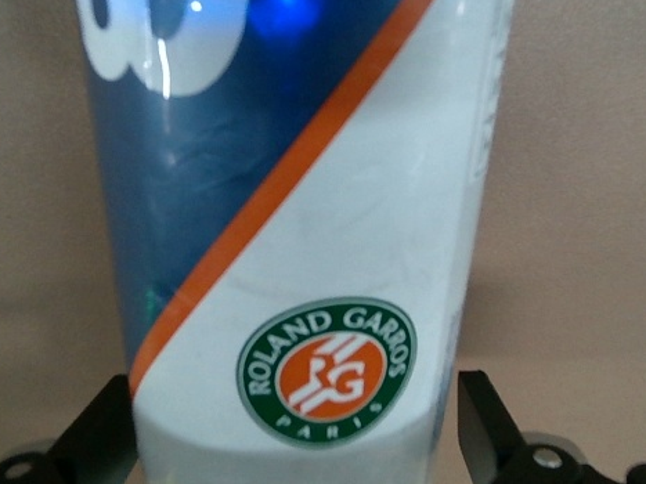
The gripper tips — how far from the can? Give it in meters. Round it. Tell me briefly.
The Euclidean distance from the gripper fingertips to the can is 0.13m.
